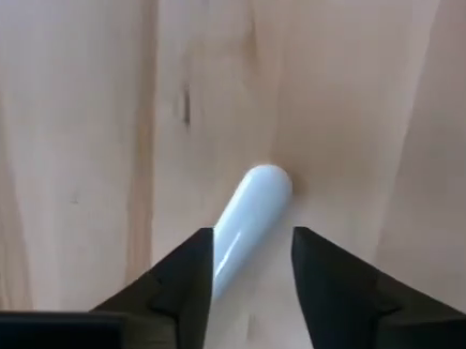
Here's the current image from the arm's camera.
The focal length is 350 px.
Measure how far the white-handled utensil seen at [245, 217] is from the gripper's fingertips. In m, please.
0.013 metres
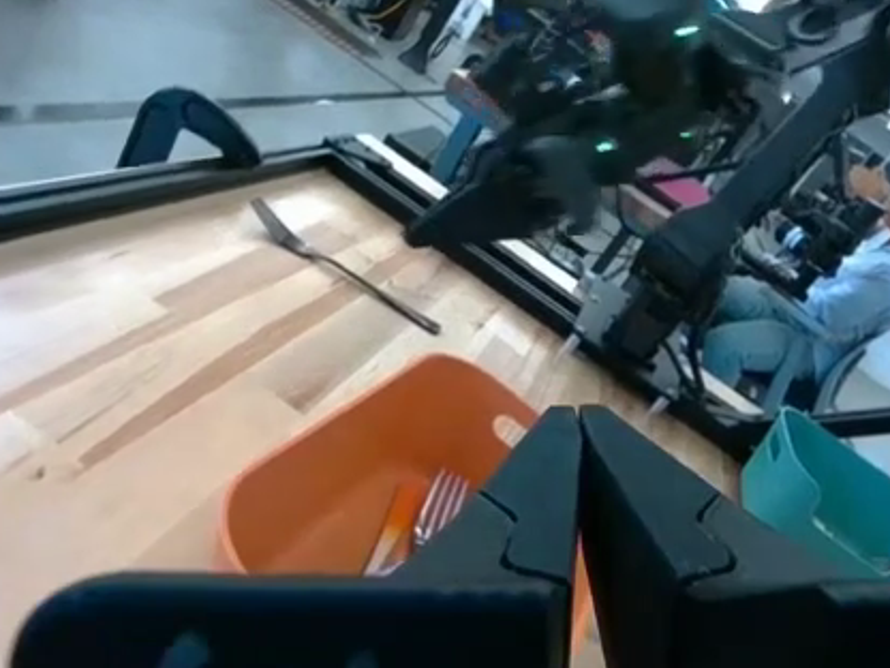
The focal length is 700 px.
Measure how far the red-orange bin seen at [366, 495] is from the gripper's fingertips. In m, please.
0.285 metres
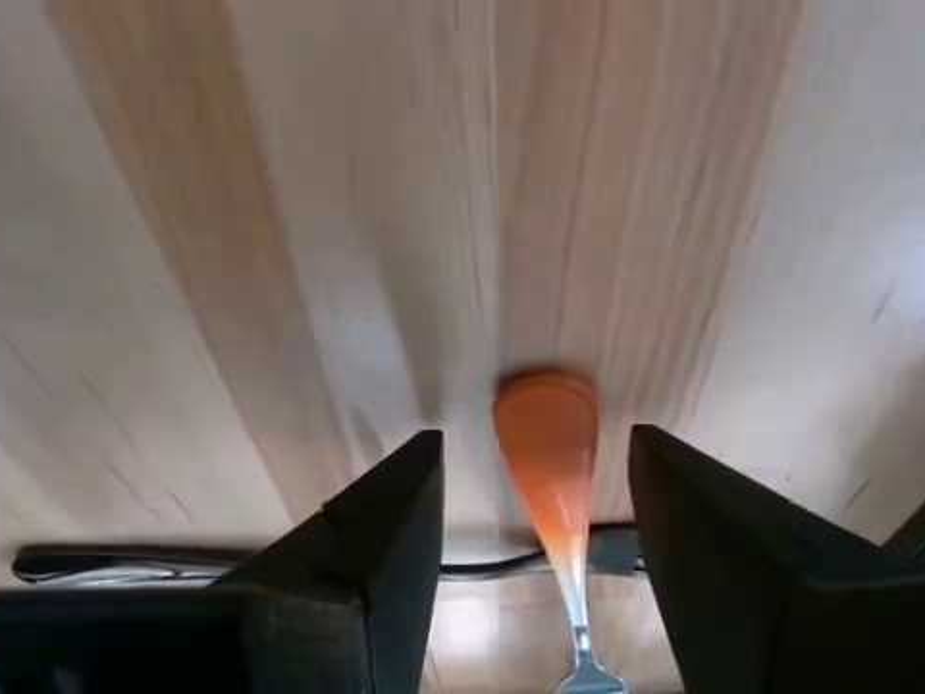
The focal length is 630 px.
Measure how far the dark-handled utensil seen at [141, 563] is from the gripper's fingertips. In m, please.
0.104 metres
